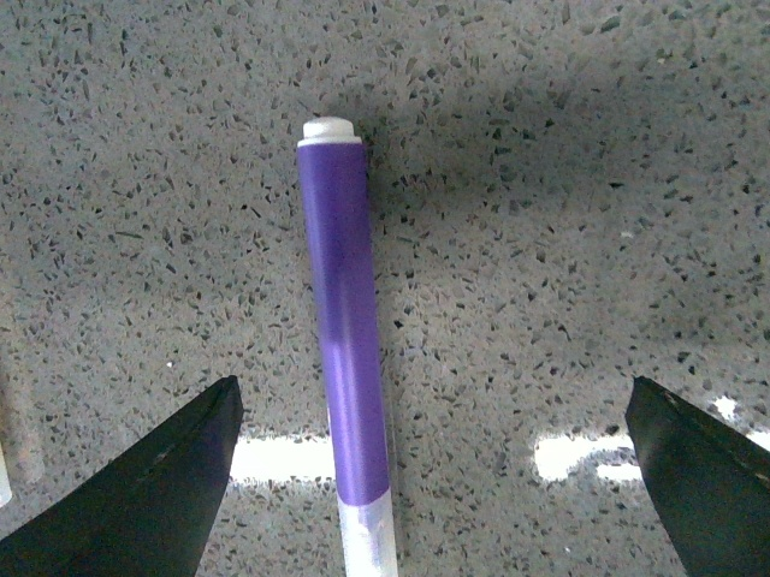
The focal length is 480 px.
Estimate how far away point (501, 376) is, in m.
0.123
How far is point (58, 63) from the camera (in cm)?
12.6
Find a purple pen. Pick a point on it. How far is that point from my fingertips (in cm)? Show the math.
Where the fingertips would meet: at (427, 396), depth ≈ 10.2 cm
Purple pen: at (330, 153), depth ≈ 10.6 cm
Forward = object depth − fingertip depth = 10.6 − 10.2 = 0.4 cm
Right of the fingertips ≈ -2.1 cm
Down from the fingertips ≈ -5.3 cm
Distance = √(forward² + right² + down²) = √(0.4² + (-2.1)² + (-5.3)²) = 5.7 cm
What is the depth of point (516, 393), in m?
0.123
